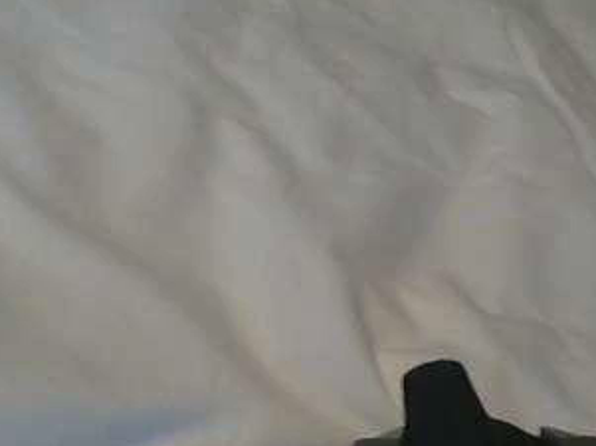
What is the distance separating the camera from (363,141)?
1.280 feet

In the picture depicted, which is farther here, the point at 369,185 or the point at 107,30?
the point at 107,30

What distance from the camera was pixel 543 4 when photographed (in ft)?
2.786

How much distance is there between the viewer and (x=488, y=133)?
44.6cm

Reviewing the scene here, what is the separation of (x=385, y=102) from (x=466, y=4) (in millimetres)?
302

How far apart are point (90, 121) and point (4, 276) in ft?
0.351

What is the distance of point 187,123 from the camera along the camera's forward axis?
0.355 meters

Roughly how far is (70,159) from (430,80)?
26.5 centimetres

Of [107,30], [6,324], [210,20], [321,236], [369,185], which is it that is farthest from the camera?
[210,20]

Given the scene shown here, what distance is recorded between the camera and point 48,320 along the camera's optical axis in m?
0.232

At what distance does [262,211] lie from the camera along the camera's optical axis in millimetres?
312

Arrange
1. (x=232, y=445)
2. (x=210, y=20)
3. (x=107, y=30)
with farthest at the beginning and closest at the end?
(x=210, y=20) → (x=107, y=30) → (x=232, y=445)

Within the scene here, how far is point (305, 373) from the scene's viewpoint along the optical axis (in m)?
0.229

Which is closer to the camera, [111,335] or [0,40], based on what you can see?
[111,335]

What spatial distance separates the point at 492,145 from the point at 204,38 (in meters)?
0.166

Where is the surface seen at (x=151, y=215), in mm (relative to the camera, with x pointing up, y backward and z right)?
(2, -294, -51)

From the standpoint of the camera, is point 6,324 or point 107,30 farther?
point 107,30

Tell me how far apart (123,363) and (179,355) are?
0.60 inches

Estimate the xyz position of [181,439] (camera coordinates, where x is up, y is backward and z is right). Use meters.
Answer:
(-0.055, -0.203, -0.029)

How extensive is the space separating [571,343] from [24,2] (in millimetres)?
314

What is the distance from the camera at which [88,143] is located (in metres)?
0.322

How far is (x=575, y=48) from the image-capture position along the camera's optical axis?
0.719 meters

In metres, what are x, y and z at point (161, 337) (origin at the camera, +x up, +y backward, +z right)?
(-0.034, -0.236, -0.039)
